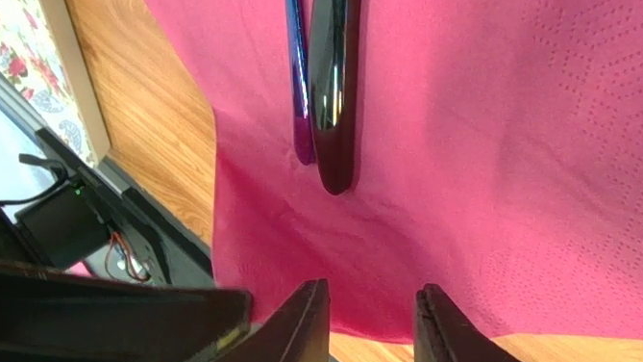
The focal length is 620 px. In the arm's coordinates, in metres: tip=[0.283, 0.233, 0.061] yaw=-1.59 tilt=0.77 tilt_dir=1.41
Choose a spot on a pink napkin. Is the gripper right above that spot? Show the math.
Pink napkin: pixel (577, 192)
Where the gripper would land: (490, 192)
Error right in the image ~ 0.024 m
Error up in the image ~ 0.015 m
Image right, in the arm's axes = (cos(yaw), sin(yaw)) = (cos(-1.59), sin(-1.59)) = (-0.019, -1.000)
Image up, in the arm's axes = (-sin(yaw), cos(yaw)) = (1.000, -0.019)
Move = error right * image right + error up * image up = 0.024 * (-0.019, -1.000) + 0.015 * (1.000, -0.019) = (0.015, -0.024) m
Goal = tip + move = (0.283, 0.233) + (0.015, -0.024) = (0.298, 0.209) m
Length of the move = sqrt(0.015**2 + (-0.024)**2) = 0.028 m
Lined up (within 0.02 m)? 0.028 >= 0.02, so no
